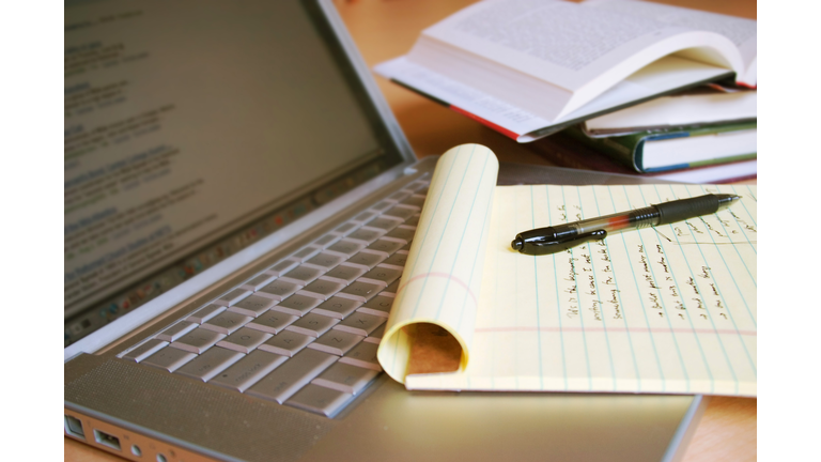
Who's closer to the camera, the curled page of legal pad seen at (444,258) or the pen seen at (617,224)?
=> the curled page of legal pad
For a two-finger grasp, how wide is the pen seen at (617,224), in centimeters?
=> approx. 1.0 cm
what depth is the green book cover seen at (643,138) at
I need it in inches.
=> approx. 23.1 in
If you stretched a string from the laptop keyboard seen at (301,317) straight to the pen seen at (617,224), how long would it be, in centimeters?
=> approx. 20.6 cm
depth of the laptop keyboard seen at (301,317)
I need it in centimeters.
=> approx. 43.6 cm
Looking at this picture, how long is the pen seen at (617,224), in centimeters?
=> approx. 14.6 cm
